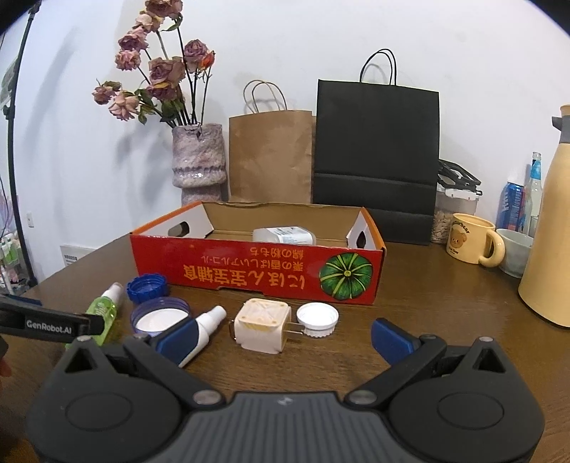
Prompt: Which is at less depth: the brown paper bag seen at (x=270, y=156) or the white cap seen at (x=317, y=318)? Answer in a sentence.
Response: The closer one is the white cap.

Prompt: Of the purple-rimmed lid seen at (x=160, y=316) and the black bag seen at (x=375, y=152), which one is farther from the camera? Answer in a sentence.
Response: That's the black bag.

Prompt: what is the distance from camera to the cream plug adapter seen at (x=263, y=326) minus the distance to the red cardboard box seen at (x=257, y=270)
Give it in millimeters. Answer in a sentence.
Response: That's about -88 mm.

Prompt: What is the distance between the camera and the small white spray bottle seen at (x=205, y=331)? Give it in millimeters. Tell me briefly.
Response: About 221 mm from the camera.

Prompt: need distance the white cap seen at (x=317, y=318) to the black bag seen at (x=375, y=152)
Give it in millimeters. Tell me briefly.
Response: Around 371 mm, point to point.

